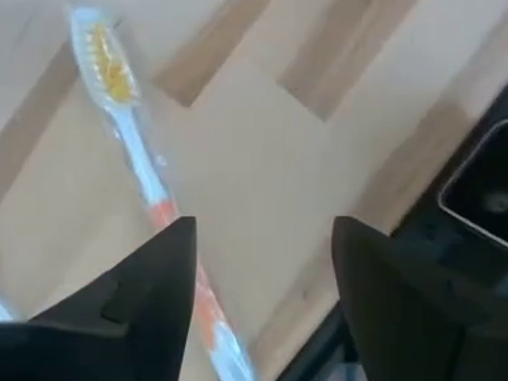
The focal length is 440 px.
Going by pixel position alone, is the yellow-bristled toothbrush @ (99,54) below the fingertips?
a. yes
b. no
b

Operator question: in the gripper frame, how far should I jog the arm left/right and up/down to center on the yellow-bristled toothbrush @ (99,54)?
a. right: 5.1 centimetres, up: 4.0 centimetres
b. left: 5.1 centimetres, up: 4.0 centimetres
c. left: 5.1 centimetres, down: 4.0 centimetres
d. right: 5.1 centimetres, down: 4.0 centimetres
b

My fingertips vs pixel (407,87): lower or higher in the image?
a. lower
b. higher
a

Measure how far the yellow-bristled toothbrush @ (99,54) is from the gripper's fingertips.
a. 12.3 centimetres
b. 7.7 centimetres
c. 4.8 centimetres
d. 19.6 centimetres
b

